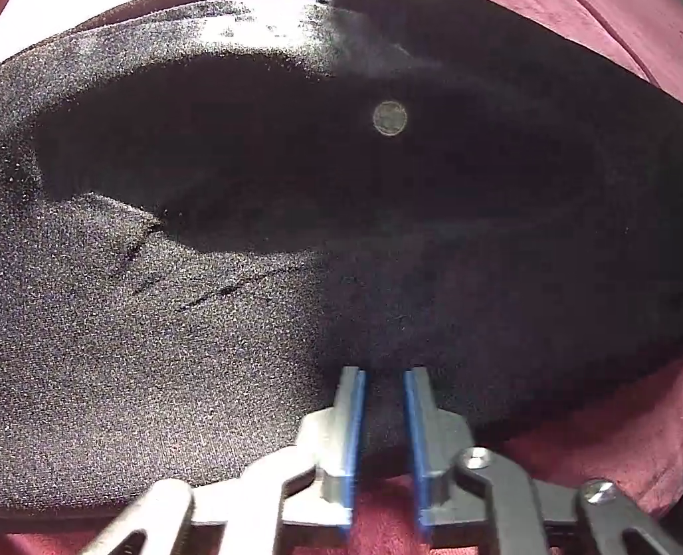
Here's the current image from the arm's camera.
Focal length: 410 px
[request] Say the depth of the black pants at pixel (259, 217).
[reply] 144 millimeters
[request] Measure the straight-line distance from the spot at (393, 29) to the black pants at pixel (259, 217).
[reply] 121 millimeters
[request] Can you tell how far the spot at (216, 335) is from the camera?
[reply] 131 millimeters
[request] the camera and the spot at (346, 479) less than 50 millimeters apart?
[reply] no
